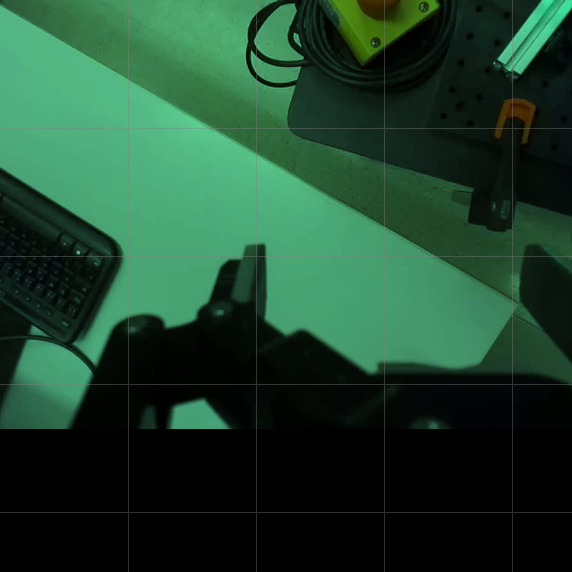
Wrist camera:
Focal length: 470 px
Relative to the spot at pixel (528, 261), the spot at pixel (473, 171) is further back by 373 millimeters.
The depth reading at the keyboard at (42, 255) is 676 millimeters.
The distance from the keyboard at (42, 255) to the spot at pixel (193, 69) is 962 millimeters.
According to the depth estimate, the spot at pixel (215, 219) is 630 millimeters from the camera.
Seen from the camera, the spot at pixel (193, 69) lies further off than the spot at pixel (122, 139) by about 829 millimeters.
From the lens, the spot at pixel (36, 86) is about 688 millimeters away.
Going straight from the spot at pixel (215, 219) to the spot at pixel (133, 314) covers 185 millimeters.
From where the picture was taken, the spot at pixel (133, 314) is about 672 millimeters away.
